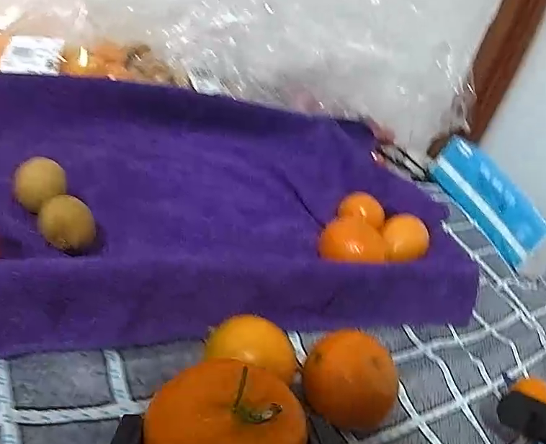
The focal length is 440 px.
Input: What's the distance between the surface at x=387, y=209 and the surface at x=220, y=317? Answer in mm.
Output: 197 mm.
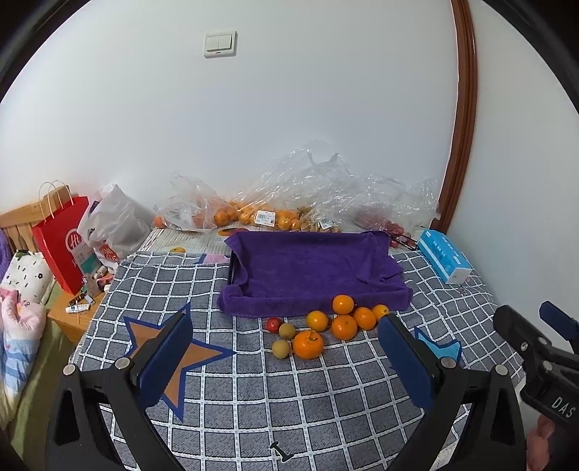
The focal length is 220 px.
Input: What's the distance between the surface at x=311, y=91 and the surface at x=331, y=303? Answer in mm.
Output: 534 mm.
